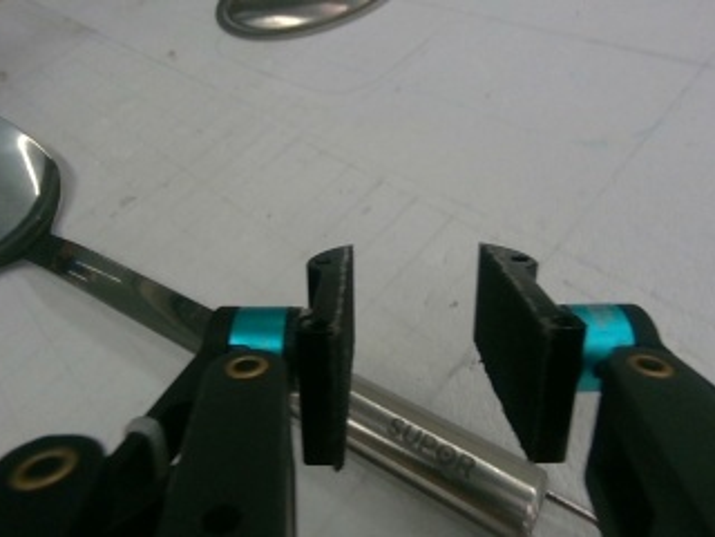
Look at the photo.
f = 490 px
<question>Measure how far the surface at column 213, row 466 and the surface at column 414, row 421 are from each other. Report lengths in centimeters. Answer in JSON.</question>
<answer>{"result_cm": 9}</answer>
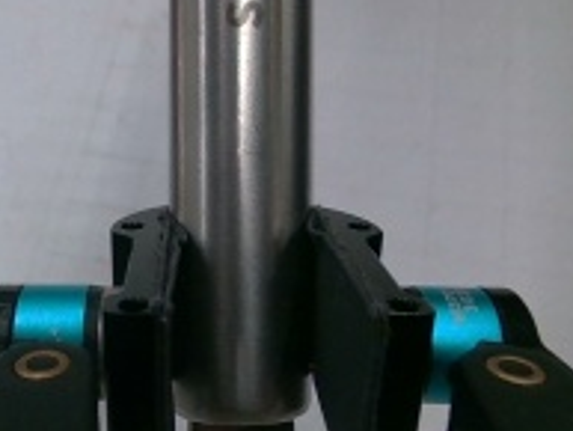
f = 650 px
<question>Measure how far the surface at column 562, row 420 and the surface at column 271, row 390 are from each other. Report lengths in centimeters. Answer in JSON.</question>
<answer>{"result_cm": 3}</answer>
